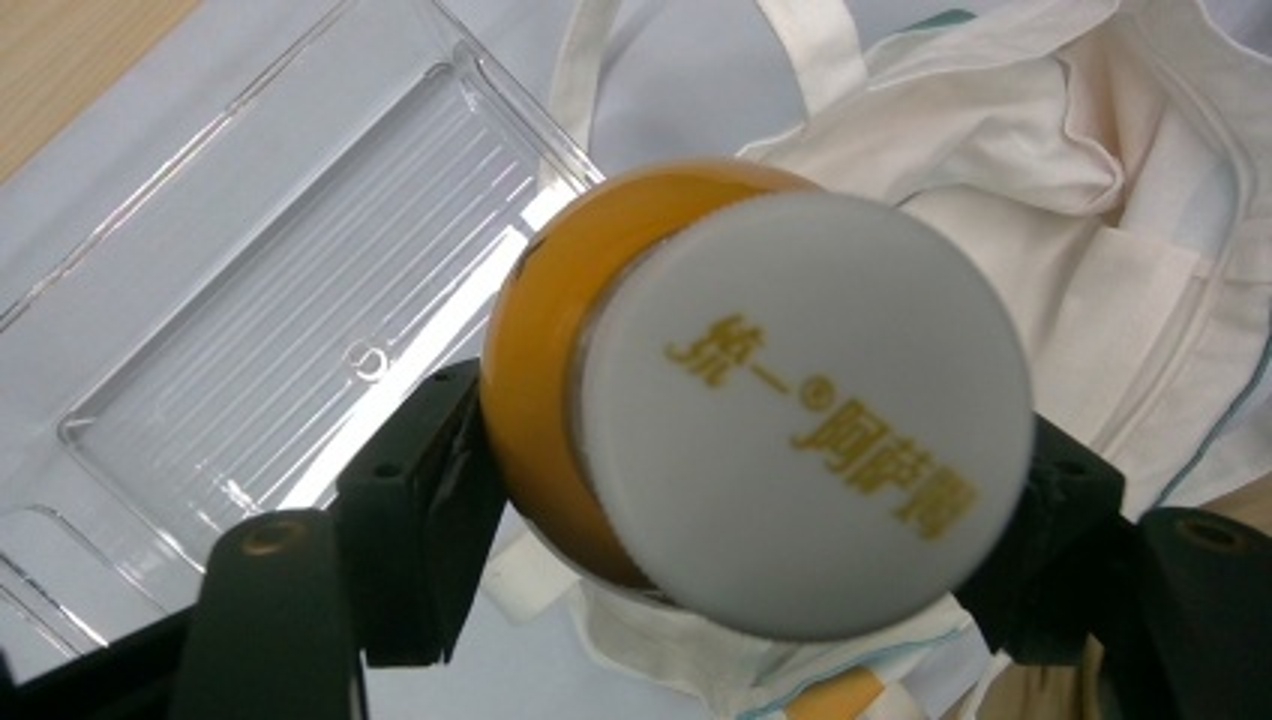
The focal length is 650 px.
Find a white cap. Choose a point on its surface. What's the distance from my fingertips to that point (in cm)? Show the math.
Where the fingertips would meet: at (691, 403), depth ≈ 11.4 cm
White cap: at (805, 412), depth ≈ 5.4 cm
Forward = object depth - fingertip depth = 5.4 - 11.4 = -6.0 cm
Right of the fingertips ≈ 0.4 cm
Down from the fingertips ≈ -0.3 cm
Total distance = √(forward² + right² + down²) = √((-6.0)² + 0.4² + (-0.3)²) = 6.0 cm
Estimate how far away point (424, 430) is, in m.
0.079
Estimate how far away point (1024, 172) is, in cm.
27.9
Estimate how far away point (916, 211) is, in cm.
32.0
